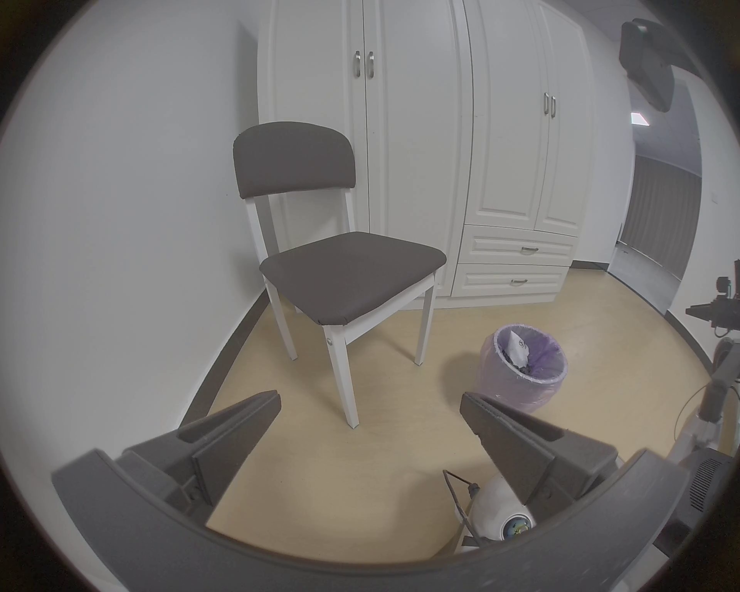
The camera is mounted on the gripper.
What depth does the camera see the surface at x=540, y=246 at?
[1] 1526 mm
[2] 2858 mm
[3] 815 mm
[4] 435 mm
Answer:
3
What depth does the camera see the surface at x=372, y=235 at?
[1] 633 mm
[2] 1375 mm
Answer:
1
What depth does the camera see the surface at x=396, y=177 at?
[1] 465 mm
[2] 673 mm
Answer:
2
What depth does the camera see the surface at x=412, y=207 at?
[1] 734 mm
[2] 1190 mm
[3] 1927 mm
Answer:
1
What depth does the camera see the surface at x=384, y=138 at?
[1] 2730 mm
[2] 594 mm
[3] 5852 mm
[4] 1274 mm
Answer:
2
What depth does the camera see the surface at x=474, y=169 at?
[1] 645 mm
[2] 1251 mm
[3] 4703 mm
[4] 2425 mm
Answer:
1
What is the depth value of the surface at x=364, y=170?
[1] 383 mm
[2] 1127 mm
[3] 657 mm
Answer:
3
